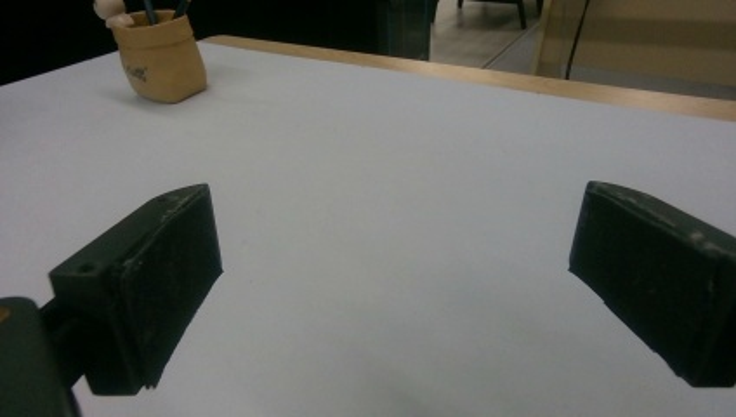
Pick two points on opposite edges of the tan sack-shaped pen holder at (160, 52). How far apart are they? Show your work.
Physical size ≈ 7.8 cm
Edges: (123, 68), (195, 44)
Size in the image = sqrt((195 - 123)^2 + (68 - 44)^2) = 76 px
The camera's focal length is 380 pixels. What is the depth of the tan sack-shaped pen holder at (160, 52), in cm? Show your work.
Distance = focal length * physical size / size in the image = 380 * 7.8 / 76 = 39.0 cm
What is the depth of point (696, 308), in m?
0.062
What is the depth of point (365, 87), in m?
0.405
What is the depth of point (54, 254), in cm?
22.9
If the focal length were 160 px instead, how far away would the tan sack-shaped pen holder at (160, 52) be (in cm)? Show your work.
Distance = focal length * physical size / size in the image = 160 * 7.8 / 76 = 16.4 cm
